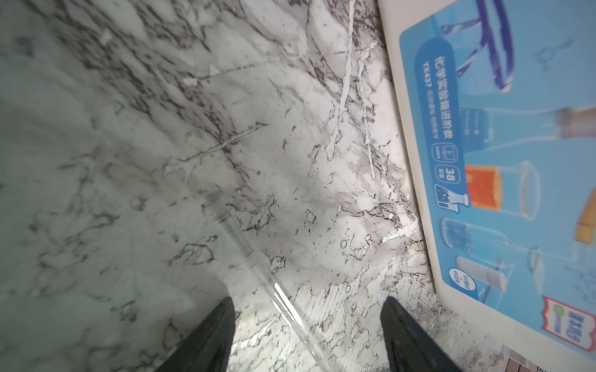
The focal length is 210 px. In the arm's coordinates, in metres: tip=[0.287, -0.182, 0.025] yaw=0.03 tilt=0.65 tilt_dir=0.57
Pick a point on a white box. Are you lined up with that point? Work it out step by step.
White box: pixel (516, 192)
Going straight down, the gripper lands at: (283, 287)
Offset right in the image: about 0.096 m
Offset up in the image: about 0.048 m
Image right, in the arm's axes = (cos(yaw), sin(yaw)) = (cos(0.03), sin(0.03)) = (1.000, 0.030)
Image up, in the arm's axes = (-sin(yaw), cos(yaw)) = (-0.030, 1.000)
Move = offset right * image right + offset up * image up = 0.096 * (1.000, 0.030) + 0.048 * (-0.030, 1.000) = (0.095, 0.051) m
New position = tip + move = (0.287, -0.182) + (0.095, 0.051) = (0.382, -0.131) m
Distance to move = sqrt(0.095^2 + 0.051^2) = 0.108 m
Lined up (within 0.02 m)? 0.108 >= 0.02, so no
